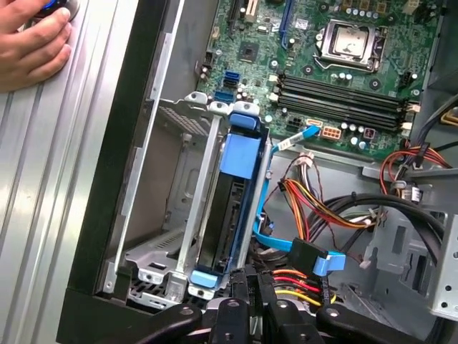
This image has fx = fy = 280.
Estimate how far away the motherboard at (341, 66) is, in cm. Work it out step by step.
True size: about 25.1 cm
Endpoints: (210, 37), (422, 85)
Size in pixels = sqrt((422 - 210)^2 + (85 - 37)^2) = 217 px
Depth = focal length * true size / size in pixels = 280 * 25.1 / 217 = 32.4 cm
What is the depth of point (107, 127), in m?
0.181
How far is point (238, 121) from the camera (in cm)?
18.5
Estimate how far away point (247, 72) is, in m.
0.336
